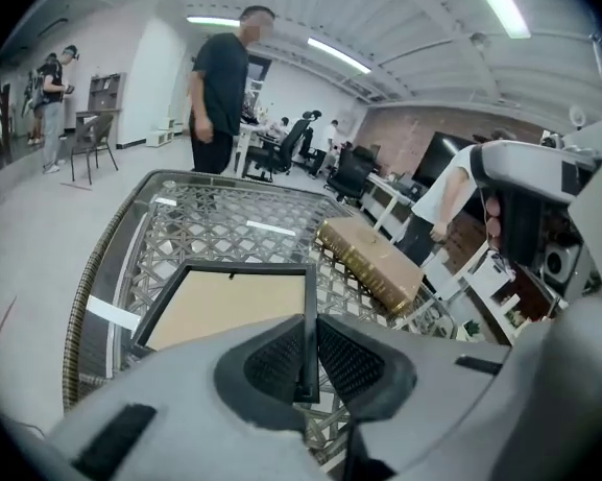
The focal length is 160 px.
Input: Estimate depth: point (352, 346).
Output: 73 mm
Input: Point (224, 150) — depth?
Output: 931 mm
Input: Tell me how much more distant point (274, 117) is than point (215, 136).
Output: 2917 mm
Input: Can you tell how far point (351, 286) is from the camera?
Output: 277 mm
